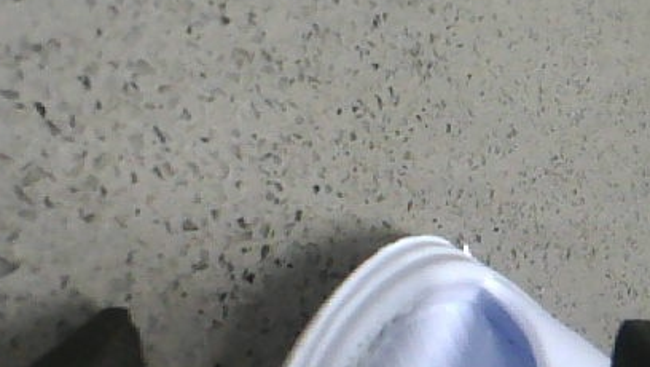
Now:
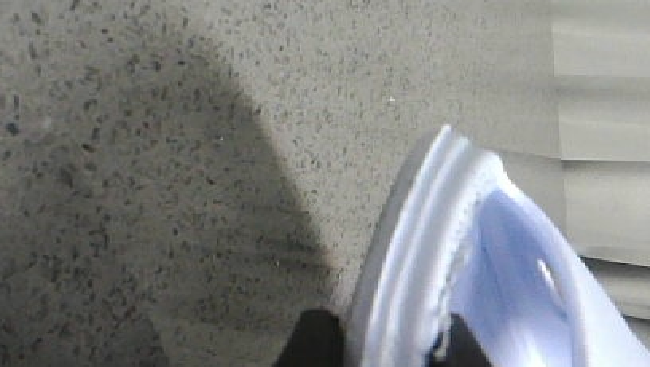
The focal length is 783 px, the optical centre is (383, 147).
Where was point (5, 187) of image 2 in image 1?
out of view
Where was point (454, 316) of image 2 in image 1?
moved
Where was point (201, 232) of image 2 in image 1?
out of view
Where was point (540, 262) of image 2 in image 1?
moved
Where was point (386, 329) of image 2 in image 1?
moved
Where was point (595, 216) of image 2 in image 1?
out of view
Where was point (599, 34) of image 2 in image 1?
out of view
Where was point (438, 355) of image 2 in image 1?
on the gripper
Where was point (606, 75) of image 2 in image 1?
out of view
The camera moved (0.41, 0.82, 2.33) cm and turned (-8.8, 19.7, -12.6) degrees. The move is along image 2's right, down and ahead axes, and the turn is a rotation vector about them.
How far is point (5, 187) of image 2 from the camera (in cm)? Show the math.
Match in image 1: out of view, so can't triangulate
Estimated depth: about 15.0 cm
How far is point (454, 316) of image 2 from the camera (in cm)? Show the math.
Match in image 1: it moved, so can't triangulate
Estimated depth: about 11.1 cm
